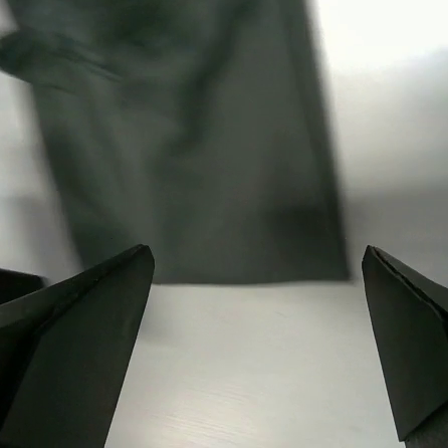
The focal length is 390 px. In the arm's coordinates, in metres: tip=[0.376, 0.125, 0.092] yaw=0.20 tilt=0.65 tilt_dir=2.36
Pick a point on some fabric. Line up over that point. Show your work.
Fabric: at (171, 76)
Going straight down, the gripper lands at: (318, 196)
Error right in the image ≈ -0.092 m
Error up in the image ≈ 0.061 m
Image right, in the arm's axes = (cos(yaw), sin(yaw)) = (cos(0.20), sin(0.20)) = (0.980, 0.199)
Image up, in the arm's axes = (-sin(yaw), cos(yaw)) = (-0.199, 0.980)
Move = error right × image right + error up × image up = -0.092 × (0.980, 0.199) + 0.061 × (-0.199, 0.980) = (-0.102, 0.041) m
New position = tip + move = (0.376, 0.125) + (-0.102, 0.041) = (0.274, 0.166) m
Length of the move = √((-0.102)² + 0.041²) = 0.110 m
Lined up before moving (within 0.02 m)? 0.110 ≥ 0.02, so no
